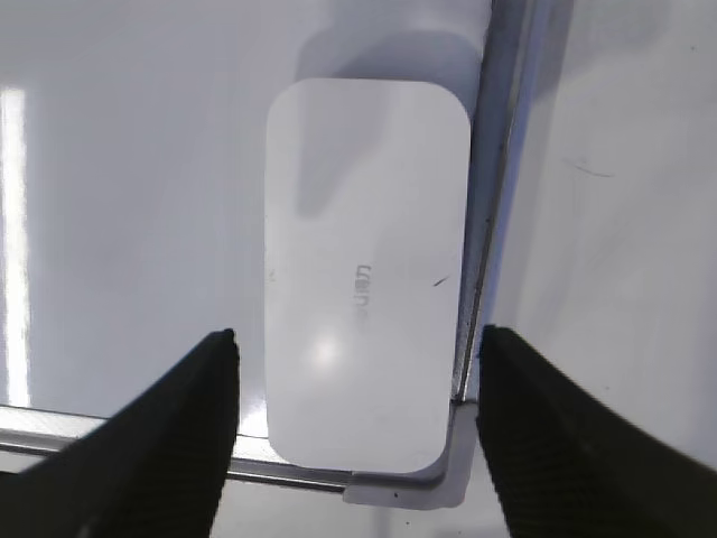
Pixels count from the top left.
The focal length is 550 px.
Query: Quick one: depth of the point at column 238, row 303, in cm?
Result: ~21.5 centimetres
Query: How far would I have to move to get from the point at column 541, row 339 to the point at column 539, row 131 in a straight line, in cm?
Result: ~8.2 centimetres
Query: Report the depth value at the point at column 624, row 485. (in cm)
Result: ~6.6 centimetres
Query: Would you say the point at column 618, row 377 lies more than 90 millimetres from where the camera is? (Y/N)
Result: Y
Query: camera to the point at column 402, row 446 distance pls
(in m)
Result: ~0.192 metres
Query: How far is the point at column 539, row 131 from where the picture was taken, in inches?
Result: ~7.9 inches
